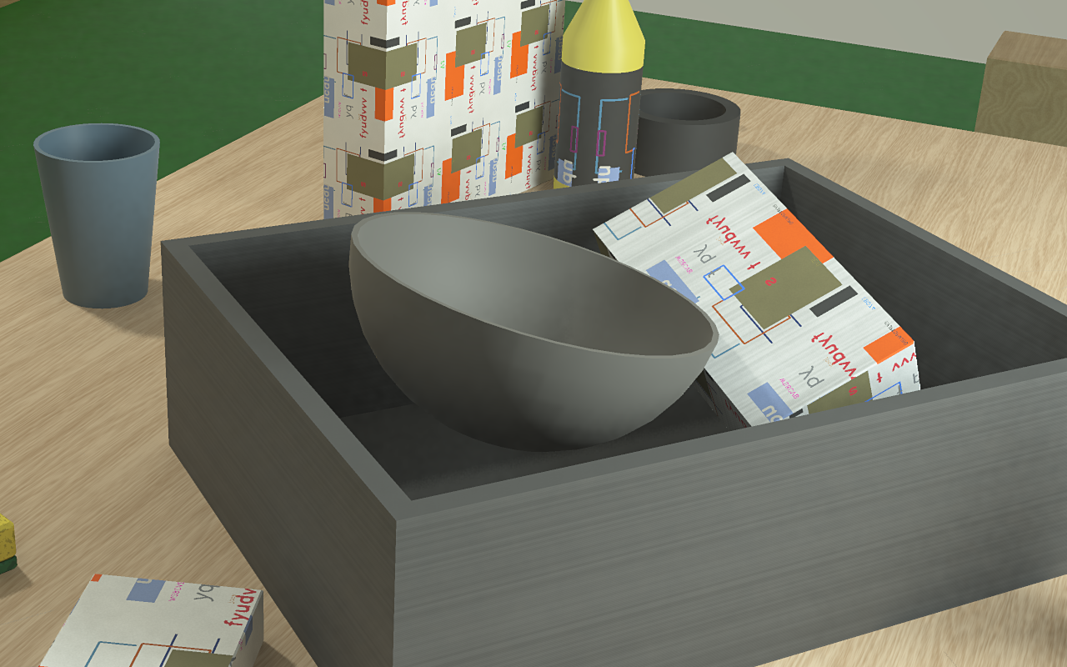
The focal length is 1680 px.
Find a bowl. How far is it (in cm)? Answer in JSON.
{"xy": [533, 298], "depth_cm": 88.6}
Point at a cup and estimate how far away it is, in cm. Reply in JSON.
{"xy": [100, 209], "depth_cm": 103.6}
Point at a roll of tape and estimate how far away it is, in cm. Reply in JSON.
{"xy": [683, 137], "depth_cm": 133.9}
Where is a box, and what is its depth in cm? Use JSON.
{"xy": [763, 299], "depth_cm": 85.1}
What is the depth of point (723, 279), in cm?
86.6
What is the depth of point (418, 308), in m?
0.73
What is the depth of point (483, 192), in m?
1.26
